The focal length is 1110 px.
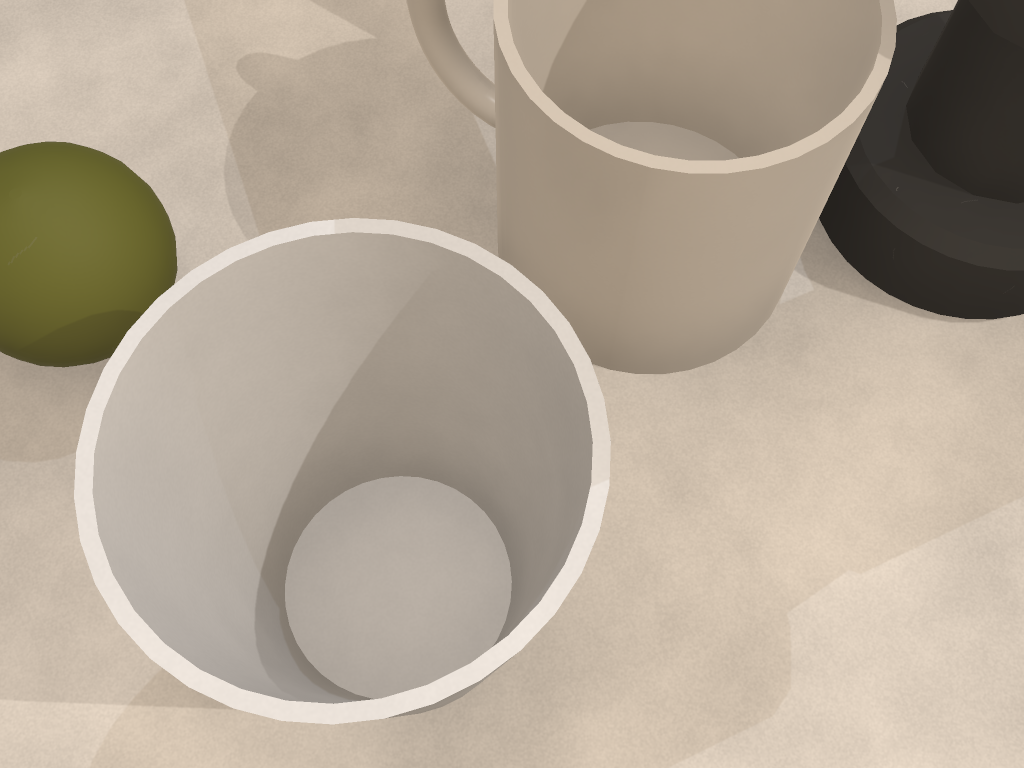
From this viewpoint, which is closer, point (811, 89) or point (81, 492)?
point (81, 492)

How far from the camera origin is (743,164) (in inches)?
8.42

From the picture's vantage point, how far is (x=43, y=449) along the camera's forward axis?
0.956 feet

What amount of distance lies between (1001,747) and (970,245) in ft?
0.40

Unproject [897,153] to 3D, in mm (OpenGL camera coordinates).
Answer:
(100, 60, -287)

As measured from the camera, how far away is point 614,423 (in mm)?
295

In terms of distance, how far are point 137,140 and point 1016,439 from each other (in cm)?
26.3

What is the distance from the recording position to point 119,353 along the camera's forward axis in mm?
190

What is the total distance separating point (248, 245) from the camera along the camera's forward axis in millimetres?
199

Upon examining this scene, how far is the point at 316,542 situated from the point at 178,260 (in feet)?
0.31

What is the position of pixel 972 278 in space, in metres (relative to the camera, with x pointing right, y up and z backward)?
(0.118, 0.027, -0.284)

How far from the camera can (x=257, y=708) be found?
167 millimetres

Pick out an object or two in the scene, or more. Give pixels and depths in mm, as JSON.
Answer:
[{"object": "ball", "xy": [76, 253], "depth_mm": 257}]

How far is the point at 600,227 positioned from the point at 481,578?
9.3 cm

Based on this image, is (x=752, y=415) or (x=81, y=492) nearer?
(x=81, y=492)

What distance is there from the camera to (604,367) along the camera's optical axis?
11.84 inches

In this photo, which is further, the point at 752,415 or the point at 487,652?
the point at 752,415

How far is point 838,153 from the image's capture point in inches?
8.94
